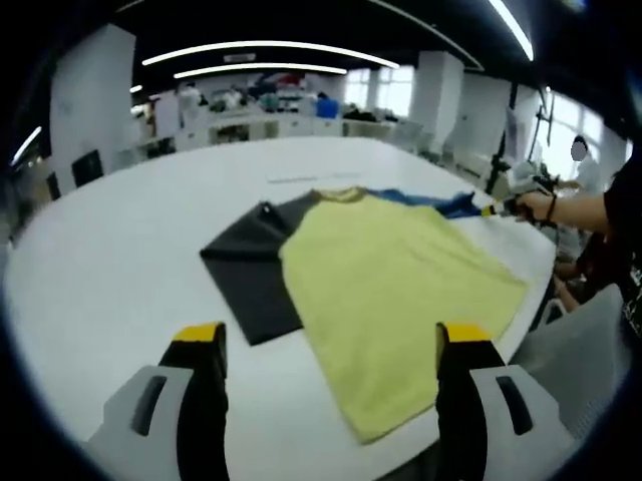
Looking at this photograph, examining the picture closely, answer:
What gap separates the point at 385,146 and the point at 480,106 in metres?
4.38

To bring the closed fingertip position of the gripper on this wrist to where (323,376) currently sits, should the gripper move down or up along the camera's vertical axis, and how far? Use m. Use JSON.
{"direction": "down", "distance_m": 0.079}

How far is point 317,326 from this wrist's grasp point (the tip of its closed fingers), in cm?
9.8

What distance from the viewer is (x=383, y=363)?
177mm

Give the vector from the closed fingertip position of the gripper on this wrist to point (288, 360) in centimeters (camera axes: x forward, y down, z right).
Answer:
(5.1, 6.8, -3.7)

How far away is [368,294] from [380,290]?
0.02 meters

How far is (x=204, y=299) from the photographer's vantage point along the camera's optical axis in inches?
8.60

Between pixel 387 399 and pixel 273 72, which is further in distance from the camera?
pixel 273 72

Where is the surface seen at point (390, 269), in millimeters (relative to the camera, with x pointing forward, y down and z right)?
(289, 46, 86)

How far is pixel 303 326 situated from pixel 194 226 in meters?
0.28

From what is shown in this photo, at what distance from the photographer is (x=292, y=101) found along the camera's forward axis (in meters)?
4.69

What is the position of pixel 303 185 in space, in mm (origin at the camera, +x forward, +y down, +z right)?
(509, -123, -64)

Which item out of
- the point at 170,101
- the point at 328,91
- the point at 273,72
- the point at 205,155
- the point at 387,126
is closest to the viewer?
the point at 205,155

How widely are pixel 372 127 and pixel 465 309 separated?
2.93 metres

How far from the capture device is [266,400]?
0.14 m

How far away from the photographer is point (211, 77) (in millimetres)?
4026

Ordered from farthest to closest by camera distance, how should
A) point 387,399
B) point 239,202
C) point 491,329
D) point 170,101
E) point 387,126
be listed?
point 387,126 → point 170,101 → point 239,202 → point 491,329 → point 387,399

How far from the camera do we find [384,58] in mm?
4030

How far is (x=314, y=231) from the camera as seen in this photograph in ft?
1.13

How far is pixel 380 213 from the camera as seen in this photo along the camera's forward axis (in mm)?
412

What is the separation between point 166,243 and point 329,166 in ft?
1.69

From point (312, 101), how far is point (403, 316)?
295.9 cm

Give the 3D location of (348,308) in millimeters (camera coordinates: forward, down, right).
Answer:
(233, 82, 22)

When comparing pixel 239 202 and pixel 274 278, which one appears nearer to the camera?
pixel 274 278

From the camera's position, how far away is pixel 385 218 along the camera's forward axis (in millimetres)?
399

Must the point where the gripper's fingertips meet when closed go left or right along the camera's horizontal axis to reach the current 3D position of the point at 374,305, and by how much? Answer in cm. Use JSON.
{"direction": "right", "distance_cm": 5.5}

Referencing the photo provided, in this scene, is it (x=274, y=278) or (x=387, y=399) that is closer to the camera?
(x=387, y=399)
